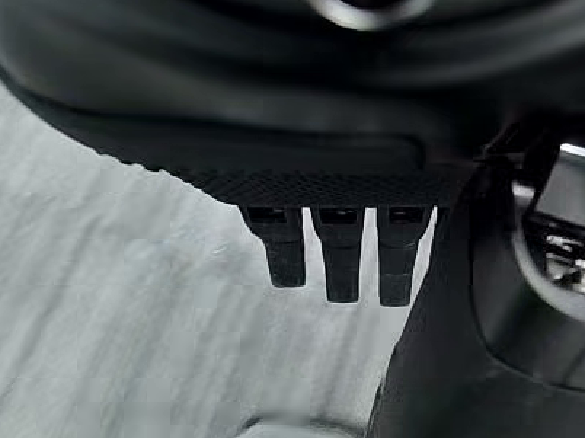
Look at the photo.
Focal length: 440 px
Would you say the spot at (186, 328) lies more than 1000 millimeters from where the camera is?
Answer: No.
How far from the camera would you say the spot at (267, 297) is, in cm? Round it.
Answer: About 54 centimeters.
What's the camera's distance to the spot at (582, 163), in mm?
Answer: About 45 millimeters.
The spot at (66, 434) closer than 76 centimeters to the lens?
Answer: Yes.
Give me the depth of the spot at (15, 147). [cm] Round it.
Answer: About 54 centimeters.
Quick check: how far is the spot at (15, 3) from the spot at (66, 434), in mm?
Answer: About 515 millimeters.
